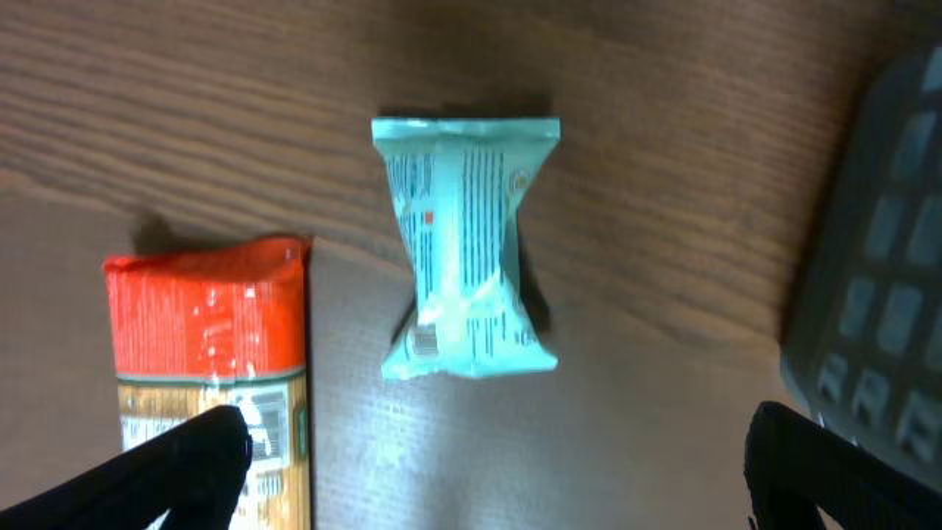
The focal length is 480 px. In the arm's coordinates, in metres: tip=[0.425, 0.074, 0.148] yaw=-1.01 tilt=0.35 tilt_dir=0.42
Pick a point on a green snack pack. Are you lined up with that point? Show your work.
Green snack pack: pixel (462, 162)
Where the gripper would land: (457, 308)
Gap right in the picture ≈ 0.002 m
Gap up in the picture ≈ 0.066 m
Picture right, in the arm's axes = (cos(yaw), sin(yaw)) = (cos(-1.01), sin(-1.01)) = (0.532, -0.847)
Picture up, in the arm's axes = (-sin(yaw), cos(yaw)) = (0.847, 0.532)
Move = gap right · picture right + gap up · picture up = 0.002 · (0.532, -0.847) + 0.066 · (0.847, 0.532) = (0.057, 0.033) m
Target = tip + move = (0.425, 0.074) + (0.057, 0.033) = (0.482, 0.107) m
Length of the move = √(0.057² + 0.033²) = 0.066 m
Lined up (within 0.02 m)? 0.066 ≥ 0.02, so no
